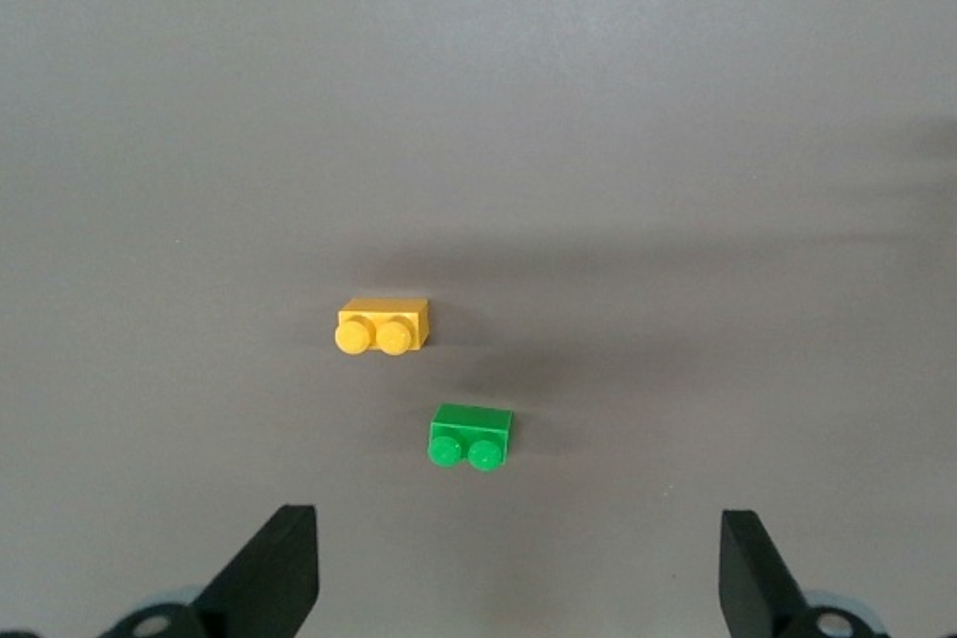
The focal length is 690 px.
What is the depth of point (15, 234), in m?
0.555
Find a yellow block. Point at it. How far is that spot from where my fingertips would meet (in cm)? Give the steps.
Where the fingertips would meet: pixel (522, 522), depth ≈ 16.4 cm
Yellow block: pixel (392, 326), depth ≈ 51.8 cm
Forward = object depth - fingertip depth = 51.8 - 16.4 = 35.4 cm
Right of the fingertips ≈ -12.0 cm
Down from the fingertips ≈ -1.5 cm
Distance = √(forward² + right² + down²) = √(35.4² + (-12.0)² + (-1.5)²) = 37.4 cm
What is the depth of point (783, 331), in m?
0.570
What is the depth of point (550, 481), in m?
0.615
